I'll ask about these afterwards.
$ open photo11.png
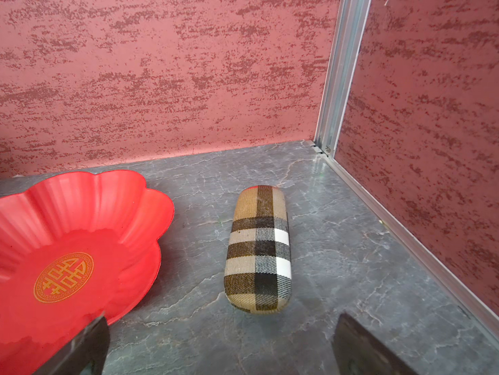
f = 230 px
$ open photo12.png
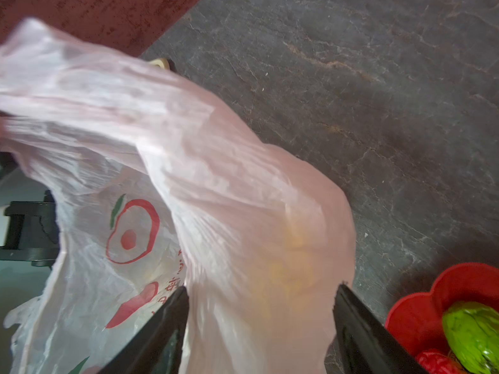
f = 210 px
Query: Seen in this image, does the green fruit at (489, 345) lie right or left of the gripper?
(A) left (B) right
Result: B
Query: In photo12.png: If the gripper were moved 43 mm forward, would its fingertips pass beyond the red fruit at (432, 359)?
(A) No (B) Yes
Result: A
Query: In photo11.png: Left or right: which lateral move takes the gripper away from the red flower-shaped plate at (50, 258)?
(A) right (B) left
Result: A
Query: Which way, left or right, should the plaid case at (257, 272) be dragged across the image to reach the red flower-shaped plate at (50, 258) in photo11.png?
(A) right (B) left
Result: B
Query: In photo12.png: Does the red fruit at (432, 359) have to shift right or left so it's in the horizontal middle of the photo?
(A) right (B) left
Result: B
